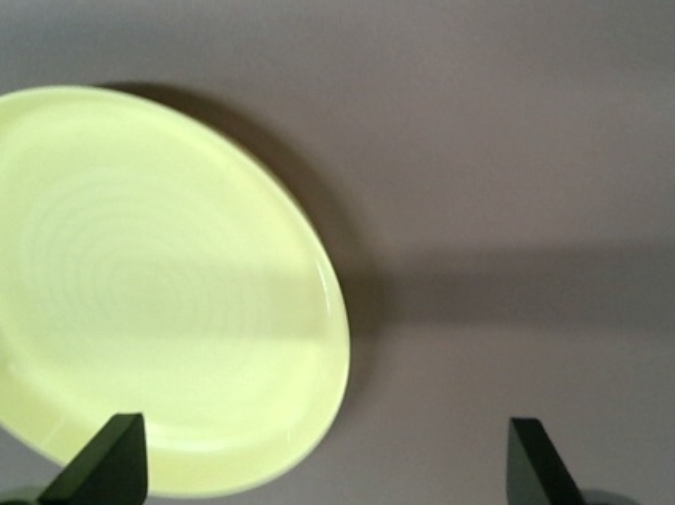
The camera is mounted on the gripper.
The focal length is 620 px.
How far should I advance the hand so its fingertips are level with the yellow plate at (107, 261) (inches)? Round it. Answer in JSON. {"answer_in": 3}
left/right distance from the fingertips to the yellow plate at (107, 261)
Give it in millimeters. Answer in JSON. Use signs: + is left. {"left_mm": 96}
